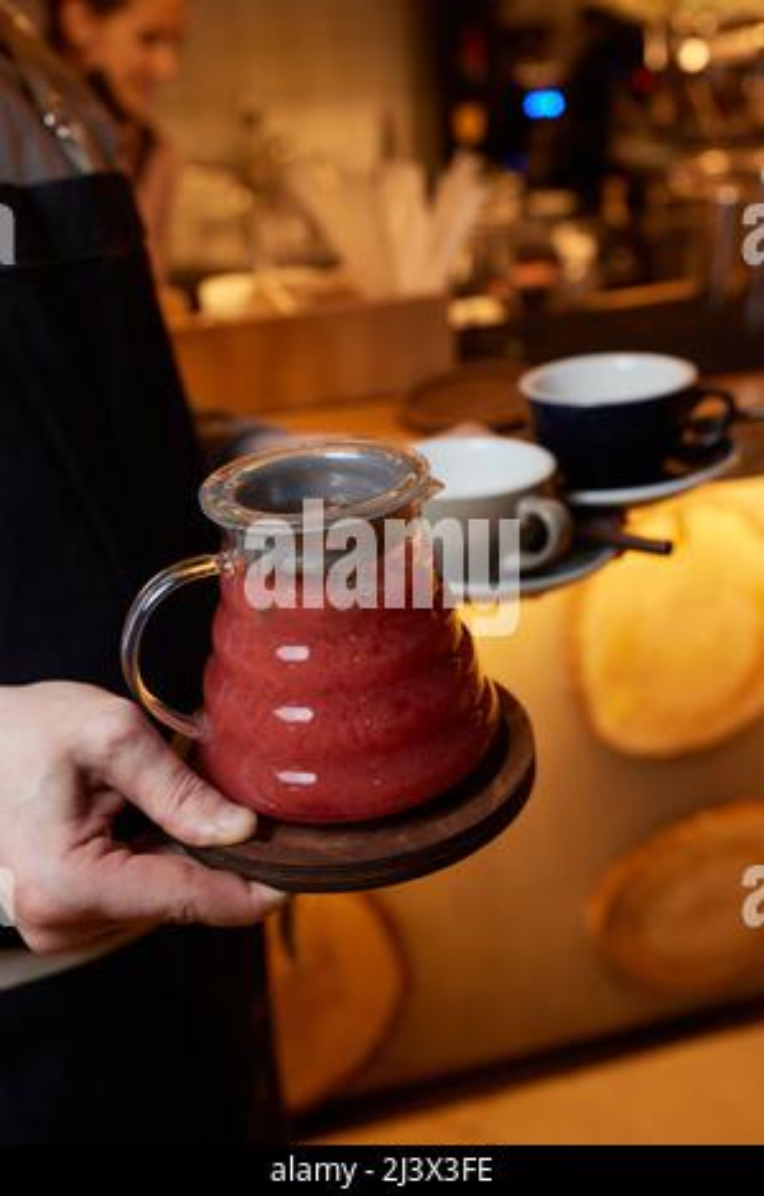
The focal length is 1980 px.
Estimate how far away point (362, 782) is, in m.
0.768
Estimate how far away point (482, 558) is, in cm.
103.1
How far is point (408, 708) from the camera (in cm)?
76.4
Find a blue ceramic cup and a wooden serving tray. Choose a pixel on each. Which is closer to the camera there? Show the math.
Blue ceramic cup: at (625, 416), depth ≈ 107.3 cm
Wooden serving tray: at (398, 833), depth ≈ 77.3 cm
Compare the depths: 77.3 < 107.3
Closer to the camera: wooden serving tray
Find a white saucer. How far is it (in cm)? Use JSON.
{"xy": [663, 484], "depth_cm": 109.6}
